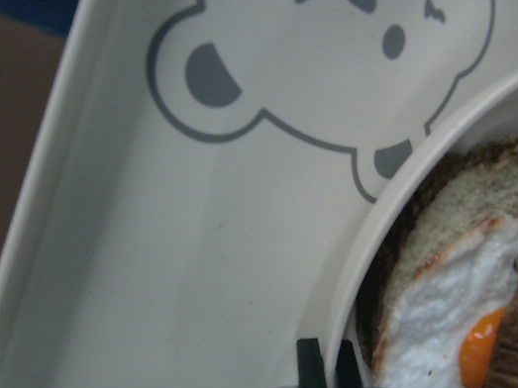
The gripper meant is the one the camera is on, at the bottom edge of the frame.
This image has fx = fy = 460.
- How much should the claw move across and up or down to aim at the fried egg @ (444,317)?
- Translate 5 centimetres to the right and 1 centimetre up.
